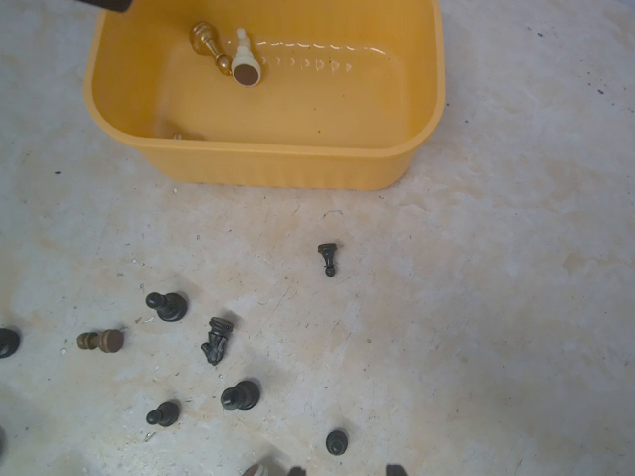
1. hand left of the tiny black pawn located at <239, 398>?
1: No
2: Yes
1
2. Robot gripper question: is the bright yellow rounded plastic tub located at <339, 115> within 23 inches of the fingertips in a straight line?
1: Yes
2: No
1
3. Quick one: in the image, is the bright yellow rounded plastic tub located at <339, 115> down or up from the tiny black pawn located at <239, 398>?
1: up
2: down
1
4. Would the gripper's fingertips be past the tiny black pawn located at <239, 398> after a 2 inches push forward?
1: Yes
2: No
2
